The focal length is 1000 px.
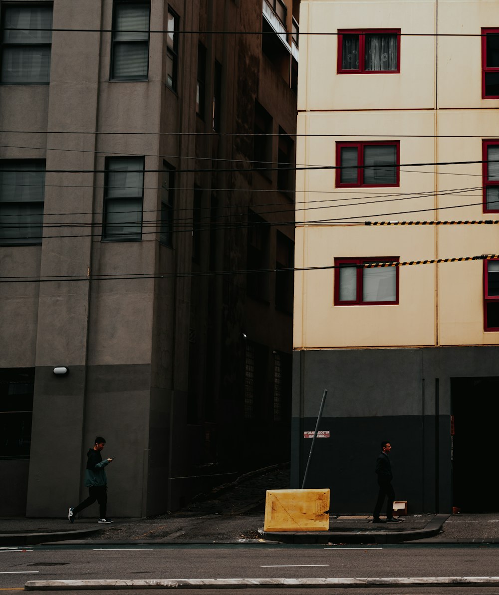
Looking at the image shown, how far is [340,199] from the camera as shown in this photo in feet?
78.6

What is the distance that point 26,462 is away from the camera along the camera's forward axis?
23719 millimetres

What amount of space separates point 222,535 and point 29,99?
476 inches

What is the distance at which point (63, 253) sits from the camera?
23953mm

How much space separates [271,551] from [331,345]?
26.6 ft

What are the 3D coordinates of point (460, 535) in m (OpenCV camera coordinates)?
(3.86, 4.37, 18.25)

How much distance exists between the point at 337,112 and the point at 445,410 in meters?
7.61

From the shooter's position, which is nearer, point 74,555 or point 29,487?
point 74,555

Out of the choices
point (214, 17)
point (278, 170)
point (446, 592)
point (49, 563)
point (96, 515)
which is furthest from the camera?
point (278, 170)

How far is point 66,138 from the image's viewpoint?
24.3 meters

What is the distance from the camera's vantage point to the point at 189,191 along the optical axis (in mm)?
26125

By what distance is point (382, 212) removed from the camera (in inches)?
936

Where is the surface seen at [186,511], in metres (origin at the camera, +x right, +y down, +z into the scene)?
(-1.55, 5.26, 24.48)

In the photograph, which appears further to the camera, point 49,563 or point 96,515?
point 96,515

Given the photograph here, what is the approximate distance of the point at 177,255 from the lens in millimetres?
25172

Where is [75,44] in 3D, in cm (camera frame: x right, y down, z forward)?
(-428, -622, 2452)

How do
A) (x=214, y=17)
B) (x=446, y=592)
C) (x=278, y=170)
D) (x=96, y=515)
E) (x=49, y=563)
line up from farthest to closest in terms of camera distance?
(x=278, y=170) > (x=214, y=17) > (x=96, y=515) > (x=49, y=563) > (x=446, y=592)

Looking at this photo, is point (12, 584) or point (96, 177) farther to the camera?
point (96, 177)

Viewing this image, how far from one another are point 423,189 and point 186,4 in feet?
26.9

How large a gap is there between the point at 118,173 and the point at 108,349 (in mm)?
4342

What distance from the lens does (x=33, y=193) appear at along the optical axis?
24547mm

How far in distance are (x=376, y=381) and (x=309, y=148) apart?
5880mm

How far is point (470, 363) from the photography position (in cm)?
2278
